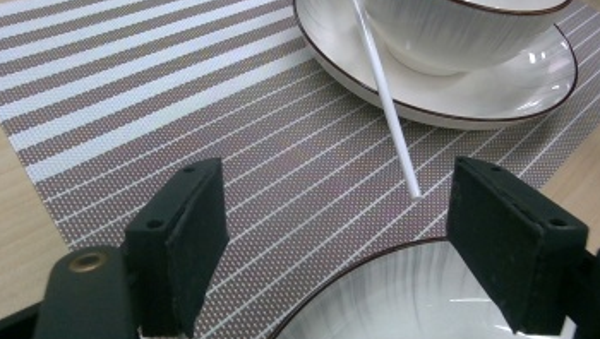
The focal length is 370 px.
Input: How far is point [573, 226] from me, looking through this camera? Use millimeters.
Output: 66mm
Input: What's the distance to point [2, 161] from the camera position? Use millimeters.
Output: 173mm
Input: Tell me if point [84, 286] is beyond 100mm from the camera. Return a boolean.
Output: False
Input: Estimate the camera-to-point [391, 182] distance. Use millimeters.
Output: 194mm
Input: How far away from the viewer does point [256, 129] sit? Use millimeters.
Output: 203mm
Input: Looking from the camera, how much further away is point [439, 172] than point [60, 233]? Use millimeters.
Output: 45mm
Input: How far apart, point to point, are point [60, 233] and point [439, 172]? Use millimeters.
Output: 185mm
